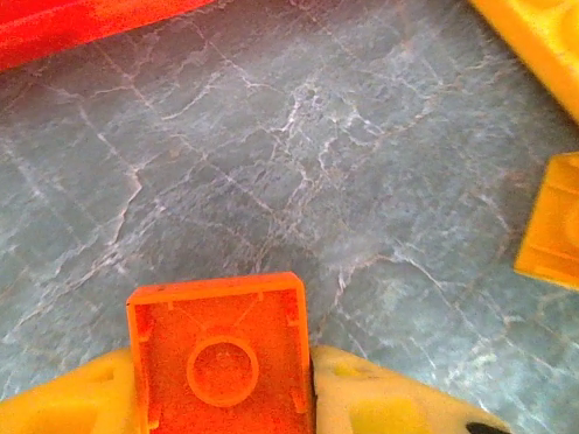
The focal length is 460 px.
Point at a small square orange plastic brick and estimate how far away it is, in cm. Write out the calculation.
Position in the image: (222, 343)
Endpoints: (135, 378), (308, 360)
Size in pixels = sqrt((308 - 135)**2 + (378 - 360)**2) = 174 px
Physical size ~ 3.1 cm
Distance = focal length * physical size / size in pixels = 460 * 3.1 / 174 = 8.2 cm
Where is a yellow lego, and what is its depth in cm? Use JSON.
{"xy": [564, 249], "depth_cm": 10.5}
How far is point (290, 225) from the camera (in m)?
0.12
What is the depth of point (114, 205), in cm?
11.7
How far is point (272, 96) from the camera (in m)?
0.12
